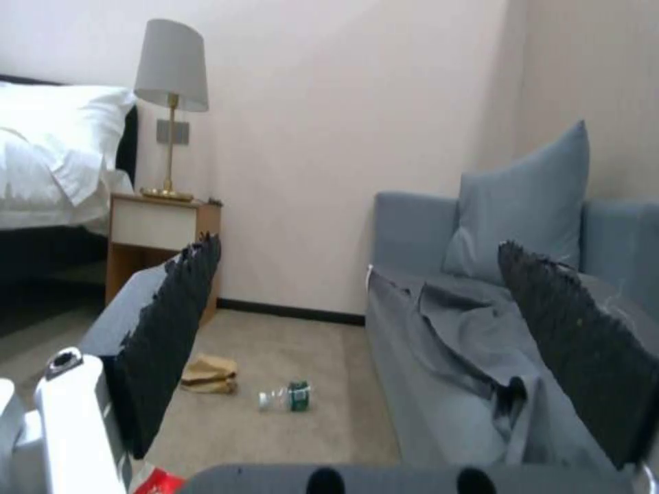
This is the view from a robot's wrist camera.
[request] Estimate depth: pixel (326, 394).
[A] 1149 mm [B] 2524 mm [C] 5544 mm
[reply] [A]
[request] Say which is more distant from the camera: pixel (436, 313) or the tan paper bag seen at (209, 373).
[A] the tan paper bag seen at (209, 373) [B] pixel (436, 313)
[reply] [A]
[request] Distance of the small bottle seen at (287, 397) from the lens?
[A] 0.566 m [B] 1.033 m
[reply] [B]
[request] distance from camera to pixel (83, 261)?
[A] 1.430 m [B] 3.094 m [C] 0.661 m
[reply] [A]
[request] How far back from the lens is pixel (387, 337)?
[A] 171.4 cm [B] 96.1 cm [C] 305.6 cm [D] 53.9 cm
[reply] [B]
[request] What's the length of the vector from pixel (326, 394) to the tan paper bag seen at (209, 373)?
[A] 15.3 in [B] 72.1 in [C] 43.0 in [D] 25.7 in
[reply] [A]
